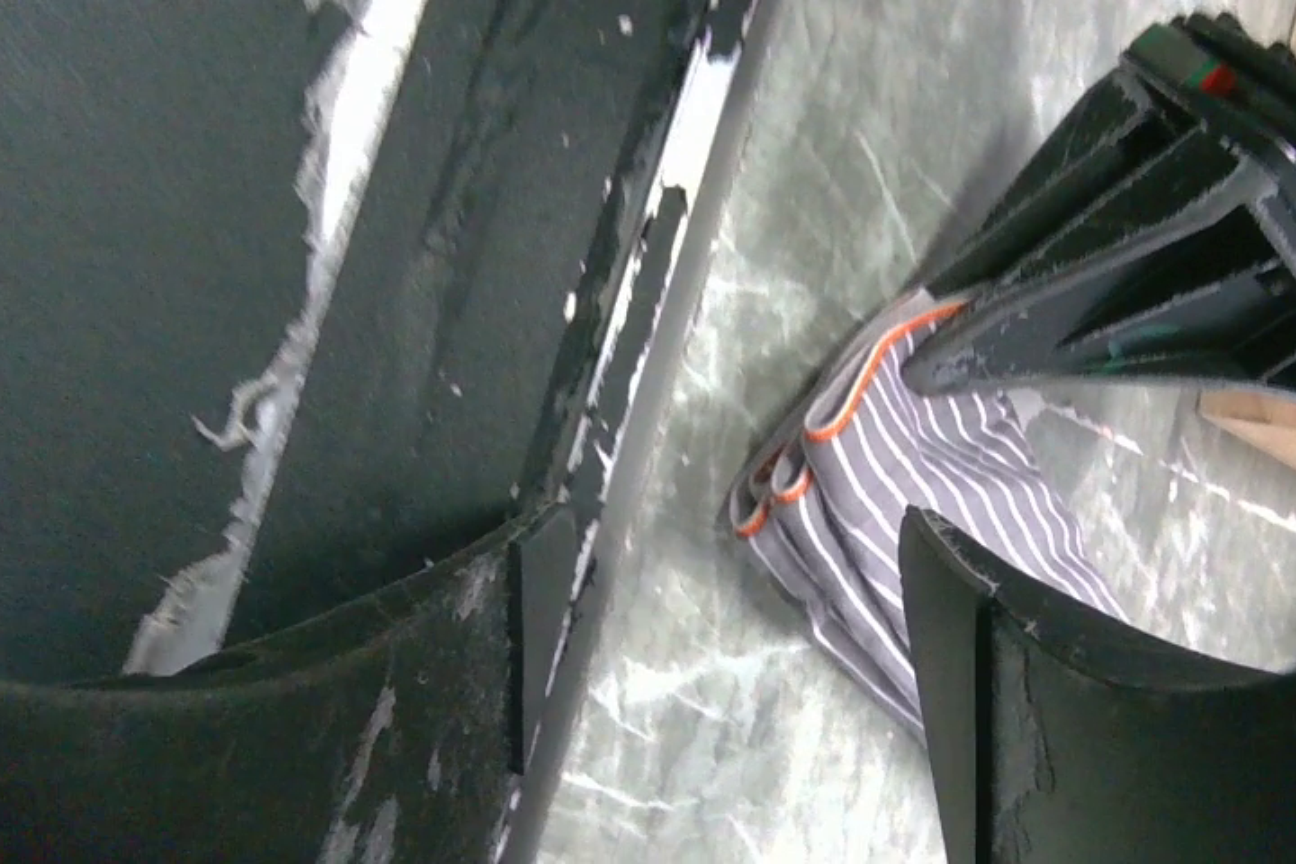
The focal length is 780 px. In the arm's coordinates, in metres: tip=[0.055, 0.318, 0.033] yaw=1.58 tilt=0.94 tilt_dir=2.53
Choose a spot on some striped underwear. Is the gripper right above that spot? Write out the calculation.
Striped underwear: at (872, 450)
Where the gripper would land: (663, 499)
Error right in the picture ~ 0.037 m
Error up in the picture ~ 0.011 m
Picture right, in the arm's axes = (cos(yaw), sin(yaw)) = (cos(1.58), sin(1.58)) = (-0.009, 1.000)
Picture up, in the arm's axes = (-sin(yaw), cos(yaw)) = (-1.000, -0.009)
Move = error right * picture right + error up * picture up = 0.037 * (-0.009, 1.000) + 0.011 * (-1.000, -0.009) = (-0.011, 0.037) m
Target = tip + move = (0.055, 0.318) + (-0.011, 0.037) = (0.044, 0.355) m
Length of the move = sqrt((-0.011)**2 + 0.037**2) = 0.039 m
Lined up (within 0.02 m)? 0.039 >= 0.02, so no
